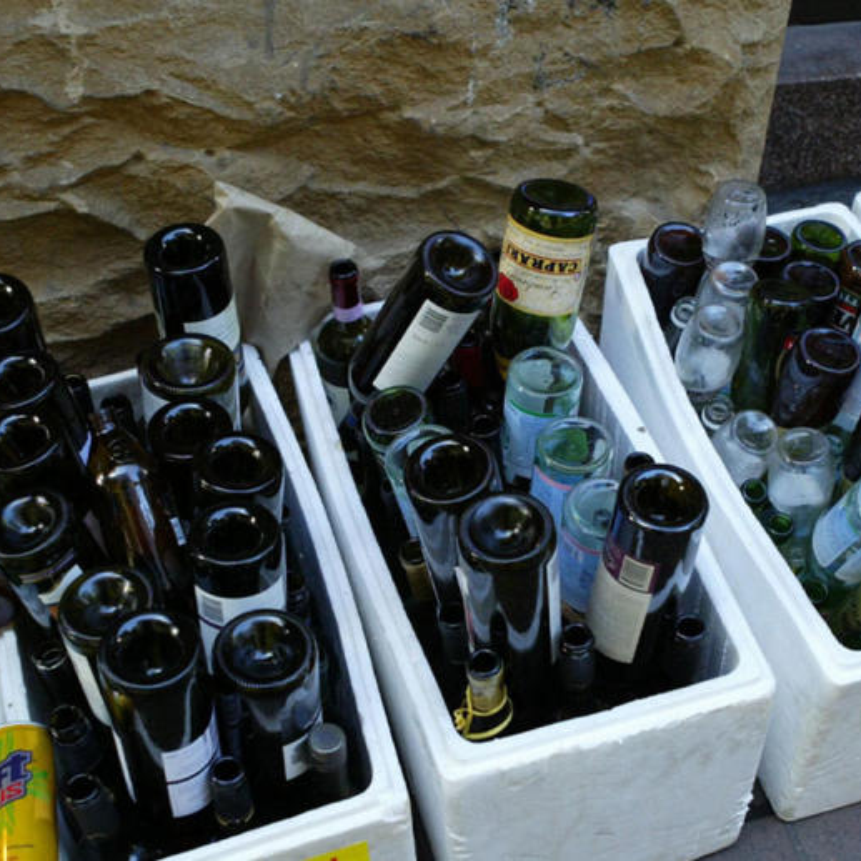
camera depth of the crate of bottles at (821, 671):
1.3m
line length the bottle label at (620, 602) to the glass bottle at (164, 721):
0.4m
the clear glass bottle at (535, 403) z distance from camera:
1.4m
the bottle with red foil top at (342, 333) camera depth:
1.6m
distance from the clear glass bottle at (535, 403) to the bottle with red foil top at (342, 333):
0.3m
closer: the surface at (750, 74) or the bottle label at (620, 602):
the bottle label at (620, 602)
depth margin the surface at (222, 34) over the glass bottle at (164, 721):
0.4m
